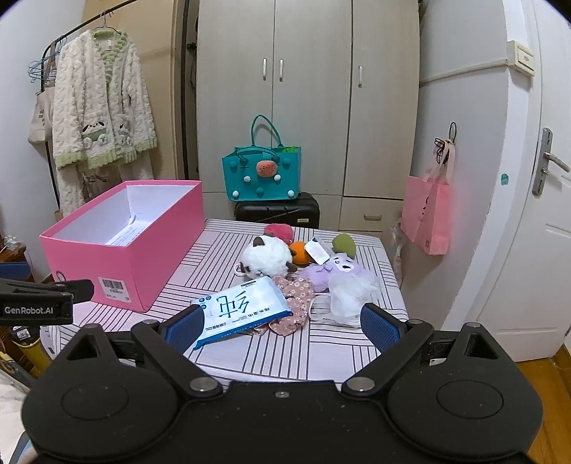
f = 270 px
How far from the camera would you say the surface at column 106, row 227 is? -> Roughly 463 millimeters.
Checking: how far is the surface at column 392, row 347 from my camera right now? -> Roughly 76 millimeters.
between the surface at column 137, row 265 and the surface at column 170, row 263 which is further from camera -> The surface at column 170, row 263.
